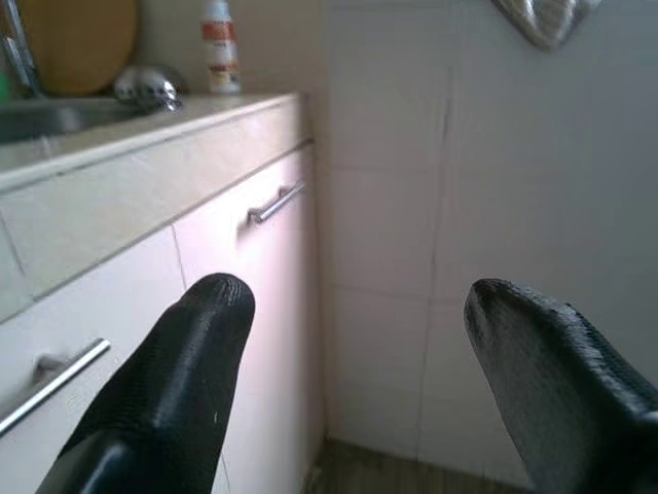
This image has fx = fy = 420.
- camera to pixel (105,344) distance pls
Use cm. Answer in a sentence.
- The distance between the lens and pixel (105,344) is 28.4 cm.
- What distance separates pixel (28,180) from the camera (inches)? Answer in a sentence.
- The range from the camera to pixel (28,180) is 9.8 in.
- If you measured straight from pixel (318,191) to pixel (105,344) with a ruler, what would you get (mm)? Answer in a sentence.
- Between pixel (318,191) and pixel (105,344), the distance is 523 mm.
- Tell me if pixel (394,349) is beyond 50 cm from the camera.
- yes
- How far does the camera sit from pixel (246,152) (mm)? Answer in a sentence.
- The distance between the lens and pixel (246,152) is 501 mm.
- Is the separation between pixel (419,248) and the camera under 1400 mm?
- yes
